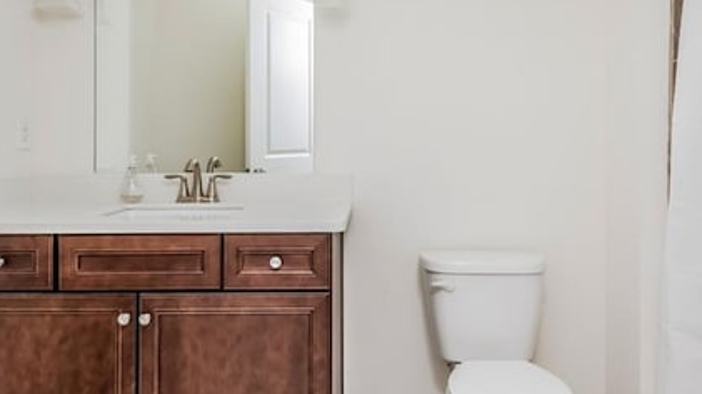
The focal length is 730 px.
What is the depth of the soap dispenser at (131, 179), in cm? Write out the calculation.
Edges: (131, 156), (135, 203)
Actual size ≈ 16.4 cm
Size in the image = sqrt((135 - 131)^2 + (203 - 156)^2) = 47 px
Depth = focal length * actual size / size in the image = 730 * 16.4 / 47 = 254.7 cm
